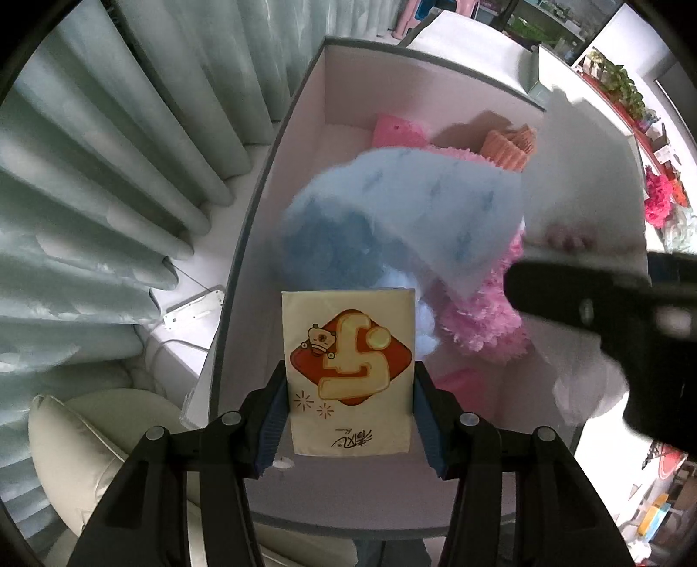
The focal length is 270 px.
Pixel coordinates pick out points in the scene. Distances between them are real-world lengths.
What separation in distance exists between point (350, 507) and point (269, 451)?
77mm

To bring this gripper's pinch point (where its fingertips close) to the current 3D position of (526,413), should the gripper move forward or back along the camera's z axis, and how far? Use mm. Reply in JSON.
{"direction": "forward", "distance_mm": 30}

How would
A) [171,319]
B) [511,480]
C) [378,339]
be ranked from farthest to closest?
1. [171,319]
2. [511,480]
3. [378,339]

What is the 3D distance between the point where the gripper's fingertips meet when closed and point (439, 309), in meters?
0.091

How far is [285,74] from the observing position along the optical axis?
1.999ft

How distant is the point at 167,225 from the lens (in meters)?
0.617

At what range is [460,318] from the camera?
168 mm

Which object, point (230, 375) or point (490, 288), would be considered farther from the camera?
point (490, 288)

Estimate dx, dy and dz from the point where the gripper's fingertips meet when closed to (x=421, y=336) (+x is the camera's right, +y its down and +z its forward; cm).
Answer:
(5.4, -0.7, 6.5)

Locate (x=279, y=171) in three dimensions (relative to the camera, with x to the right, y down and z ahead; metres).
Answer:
(-0.035, -0.063, 0.121)

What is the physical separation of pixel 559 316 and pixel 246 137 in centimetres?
94.4

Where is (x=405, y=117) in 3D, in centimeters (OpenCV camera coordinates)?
(4.7, -15.4, 18.9)

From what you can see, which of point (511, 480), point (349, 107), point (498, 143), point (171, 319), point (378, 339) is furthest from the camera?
point (171, 319)

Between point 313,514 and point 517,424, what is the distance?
0.165 meters

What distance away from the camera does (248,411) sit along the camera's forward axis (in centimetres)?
8.1

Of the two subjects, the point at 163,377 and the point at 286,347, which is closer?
the point at 286,347

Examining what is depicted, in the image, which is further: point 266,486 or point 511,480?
point 511,480

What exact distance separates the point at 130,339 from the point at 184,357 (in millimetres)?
202

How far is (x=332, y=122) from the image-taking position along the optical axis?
0.209 metres

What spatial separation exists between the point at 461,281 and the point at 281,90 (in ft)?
2.932

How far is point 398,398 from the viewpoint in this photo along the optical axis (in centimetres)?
10.2

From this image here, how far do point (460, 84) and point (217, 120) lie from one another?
0.624 meters

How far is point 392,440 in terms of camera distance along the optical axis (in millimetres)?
102

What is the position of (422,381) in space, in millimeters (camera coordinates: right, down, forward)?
(28, 32, 98)

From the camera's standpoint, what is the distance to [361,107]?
0.611 feet

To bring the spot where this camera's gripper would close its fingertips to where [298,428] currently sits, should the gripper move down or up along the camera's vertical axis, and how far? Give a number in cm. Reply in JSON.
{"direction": "down", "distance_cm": 2.0}

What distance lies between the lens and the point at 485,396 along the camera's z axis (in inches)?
7.69
